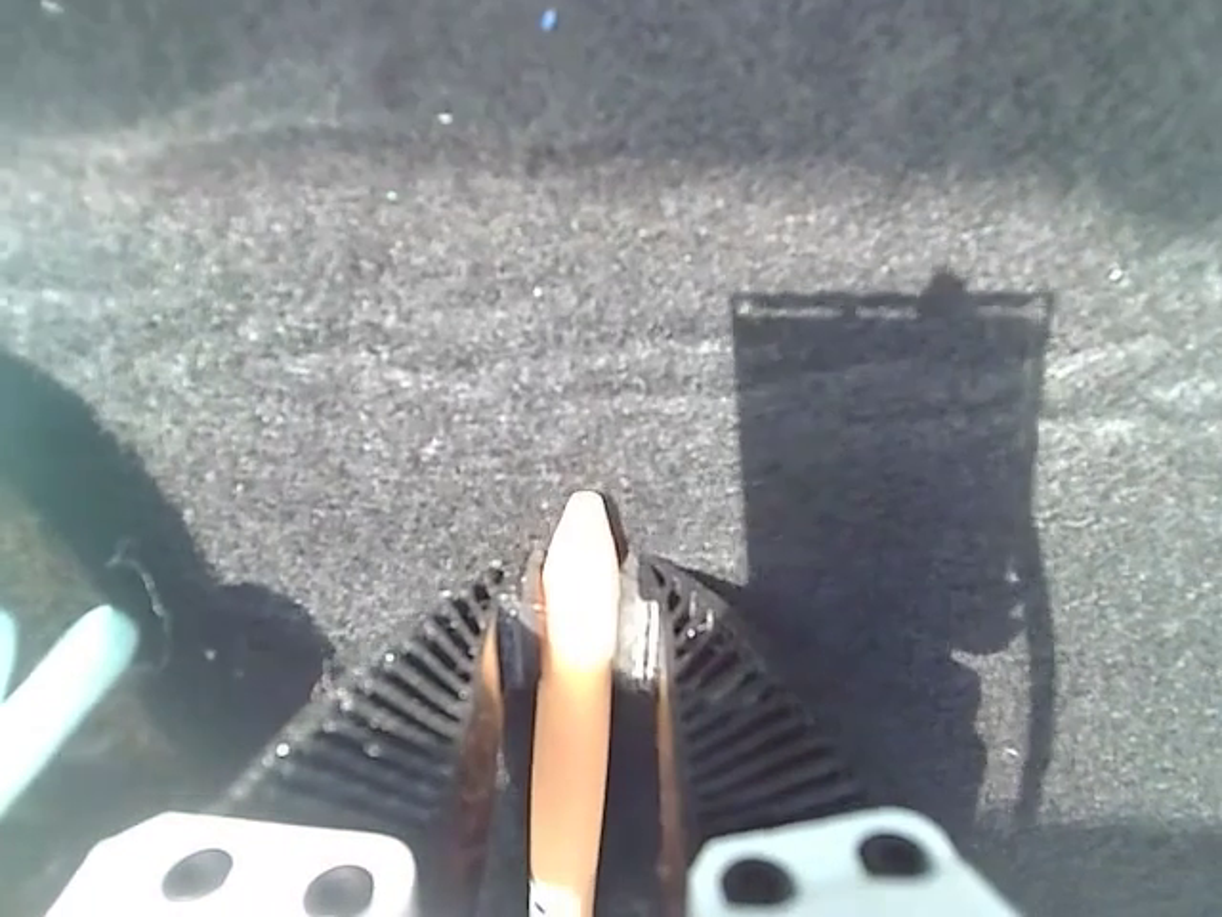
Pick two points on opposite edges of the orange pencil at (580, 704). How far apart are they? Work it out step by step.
Physical size ≈ 1.0 cm
Opposite edges: (538, 703), (612, 705)
Size in pixels = √((612 - 538)² + (705 - 703)²) = 74 px
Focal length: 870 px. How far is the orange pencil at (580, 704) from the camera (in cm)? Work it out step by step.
Depth = focal length · physical size / size in pixels = 870 · 1.0 / 74 = 11.8 cm
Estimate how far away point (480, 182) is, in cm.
9.5
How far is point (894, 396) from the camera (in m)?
0.105
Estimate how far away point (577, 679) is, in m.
0.120
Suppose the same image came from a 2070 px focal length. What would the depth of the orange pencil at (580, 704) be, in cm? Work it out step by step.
Depth = focal length · physical size / size in pixels = 2070 · 1.0 / 74 = 28.0 cm
